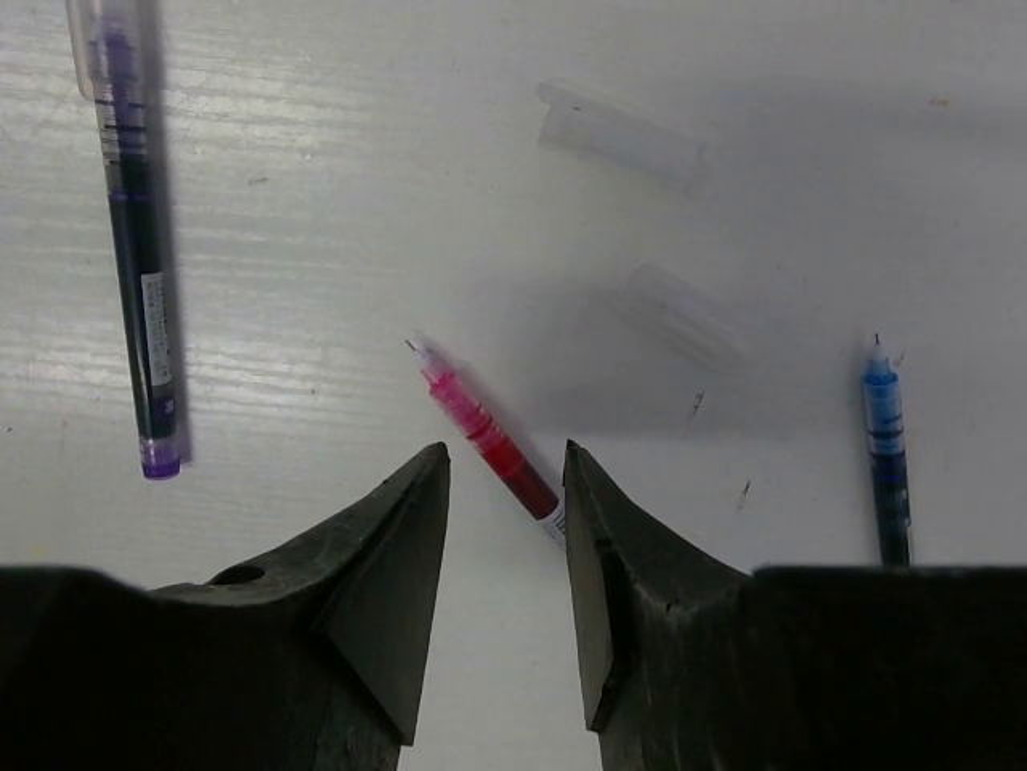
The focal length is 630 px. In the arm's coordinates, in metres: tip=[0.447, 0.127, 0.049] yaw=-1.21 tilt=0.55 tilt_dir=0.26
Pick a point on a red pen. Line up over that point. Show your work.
Red pen: at (451, 394)
Spot straight below the gripper: (501, 406)
Gap right in the image ≈ -0.014 m
Gap up in the image ≈ 0.005 m
Image right, in the arm's axes = (cos(yaw), sin(yaw)) = (cos(-1.21), sin(-1.21)) = (0.353, -0.936)
Image up, in the arm's axes = (-sin(yaw), cos(yaw)) = (0.936, 0.353)
Move = gap right * image right + gap up * image up = -0.014 * (0.353, -0.936) + 0.005 * (0.936, 0.353) = (0.000, 0.015) m
New position = tip + move = (0.447, 0.127) + (0.000, 0.015) = (0.447, 0.142) m
Distance to move = sqrt(0.000^2 + 0.015^2) = 0.015 m
Lined up before moving (within 0.02 m)? 0.015 < 0.02, so yes
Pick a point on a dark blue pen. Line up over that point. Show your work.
Dark blue pen: at (883, 402)
Spot straight below the gripper: (501, 406)
Gap right in the image ≈ 0.112 m
Gap up in the image ≈ -0.001 m
Image right, in the arm's axes = (cos(yaw), sin(yaw)) = (cos(-1.21), sin(-1.21)) = (0.353, -0.936)
Image up, in the arm's axes = (-sin(yaw), cos(yaw)) = (0.936, 0.353)
Move = gap right * image right + gap up * image up = 0.112 * (0.353, -0.936) + (-0.001) * (0.936, 0.353) = (0.039, -0.105) m
New position = tip + move = (0.447, 0.127) + (0.039, -0.105) = (0.486, 0.022) m
Distance to move = sqrt(0.039^2 + (-0.105)^2) = 0.112 m
Lined up before moving (within 0.02 m)? 0.112 >= 0.02, so no
